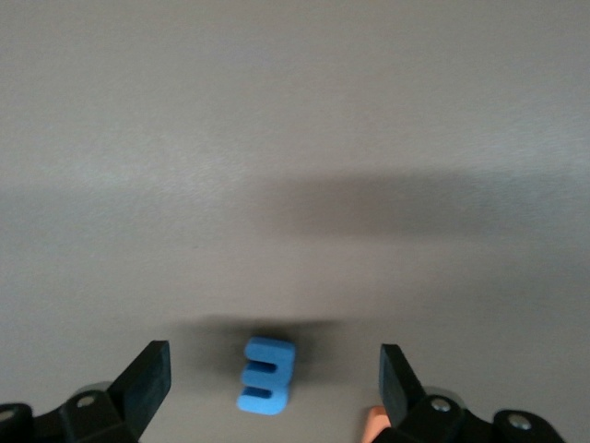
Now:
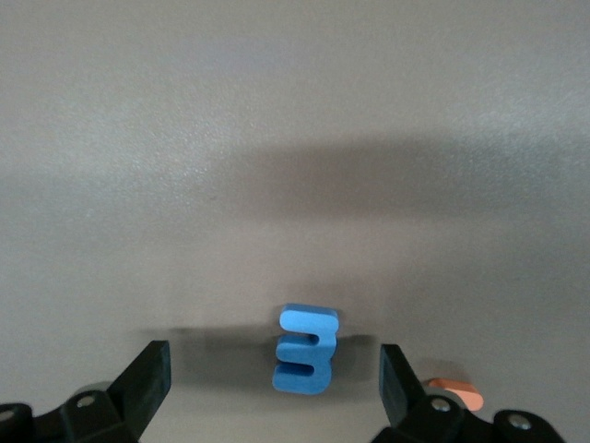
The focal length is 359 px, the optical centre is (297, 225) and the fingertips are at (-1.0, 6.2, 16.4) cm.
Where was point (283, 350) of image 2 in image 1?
[247, 376]
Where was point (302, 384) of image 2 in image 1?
[262, 405]
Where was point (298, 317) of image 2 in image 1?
[260, 350]
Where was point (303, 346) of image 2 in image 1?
[264, 373]
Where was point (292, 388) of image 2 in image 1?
[254, 408]
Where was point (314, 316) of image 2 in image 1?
[274, 349]
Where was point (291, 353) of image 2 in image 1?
[254, 378]
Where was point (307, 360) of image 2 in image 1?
[267, 385]
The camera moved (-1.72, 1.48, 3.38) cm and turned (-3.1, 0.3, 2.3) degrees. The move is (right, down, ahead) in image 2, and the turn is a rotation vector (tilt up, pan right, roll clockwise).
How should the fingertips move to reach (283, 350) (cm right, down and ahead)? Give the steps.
Match in image 1: (247, 376)
Lens distortion: small
With the camera's turn undone = (247, 376) rotated by (3.1, -0.3, -2.3) degrees = (252, 356)
Disparity in x = 252 - 283 = -31 px
Pixels from centre = 252 - 297 = -45 px
Depth = (focal length * move right - pixels from centre * move ahead) / disparity = (359 * (-1.72) - (-45) * 3.38) / (-31) = (-617.48 - (-152.1)) / (-31) = -465.38 / (-31) = 15.0 cm
Right of the camera = (x - centre x) * depth / focal length = (283 - 297) * 15.0 / 359 = -0.6 cm
Down from the camera = (y - centre y) * depth / focal length = (350 - 225) * 15.0 / 359 = 5.2 cm
Offset = (right, down, depth) - fingertips = (-0.6, 5.2, 15.0) - (-1.0, 6.2, 16.4) = (0.4, -1.0, -1.4) cm
Would the fingertips close on that exact spot? maybe
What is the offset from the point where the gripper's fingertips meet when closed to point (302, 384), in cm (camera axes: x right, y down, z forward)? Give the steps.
Match in image 1: (262, 405)
Lens distortion: small
With the camera's turn undone = (262, 405) rotated by (3.1, -0.3, -2.3) degrees = (268, 383)
Disparity in x = 268 - 302 = -34 px
Pixels from centre = 268 - 297 = -29 px
Depth = (focal length * move right - pixels from centre * move ahead) / disparity = (359 * (-1.72) - (-29) * 3.38) / (-34) = (-617.48 - (-98.02)) / (-34) = -519.46 / (-34) = 15.3 cm
Right of the camera = (x - centre x) * depth / focal length = (302 - 297) * 15.3 / 359 = 0.2 cm
Down from the camera = (y - centre y) * depth / focal length = (384 - 225) * 15.3 / 359 = 6.8 cm
Offset = (right, down, depth) - fingertips = (0.2, 6.8, 15.3) - (-1.0, 6.2, 16.4) = (1.2, 0.6, -1.1) cm
Would the fingertips close on that exact spot? yes
